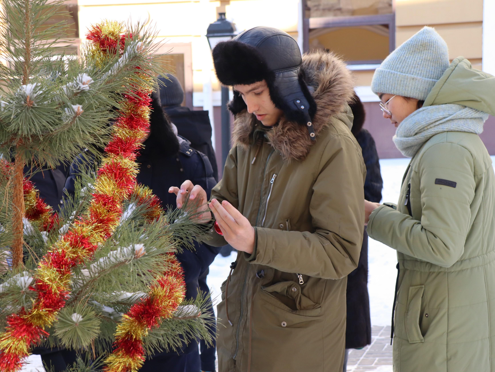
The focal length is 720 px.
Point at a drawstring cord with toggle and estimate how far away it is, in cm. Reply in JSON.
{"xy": [227, 291], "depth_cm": 200.2}
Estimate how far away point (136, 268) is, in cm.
142.6
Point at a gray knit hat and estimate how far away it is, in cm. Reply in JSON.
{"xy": [413, 66], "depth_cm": 204.2}
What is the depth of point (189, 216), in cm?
170.4
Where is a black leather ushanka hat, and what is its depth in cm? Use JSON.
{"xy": [267, 67], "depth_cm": 183.8}
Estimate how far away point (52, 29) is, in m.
1.465
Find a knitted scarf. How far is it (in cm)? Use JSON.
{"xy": [435, 125], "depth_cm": 198.0}
